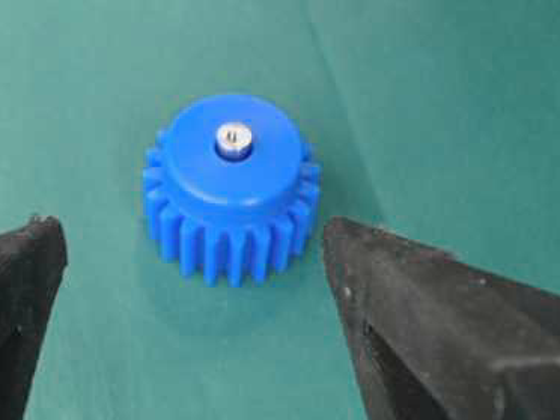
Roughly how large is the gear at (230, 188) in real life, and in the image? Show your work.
Actual size ≈ 6.9 cm
Edges: (230, 95), (230, 285)
Size in the image = 285 − 95 = 190 px
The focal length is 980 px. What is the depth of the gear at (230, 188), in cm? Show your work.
Depth = focal length × actual size ÷ size in the image = 980 × 6.9 ÷ 190 = 35.6 cm
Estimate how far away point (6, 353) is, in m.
0.131
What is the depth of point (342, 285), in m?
0.145
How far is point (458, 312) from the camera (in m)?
0.103
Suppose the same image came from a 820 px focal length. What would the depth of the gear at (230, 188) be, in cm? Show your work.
Depth = focal length × actual size ÷ size in the image = 820 × 6.9 ÷ 190 = 29.8 cm
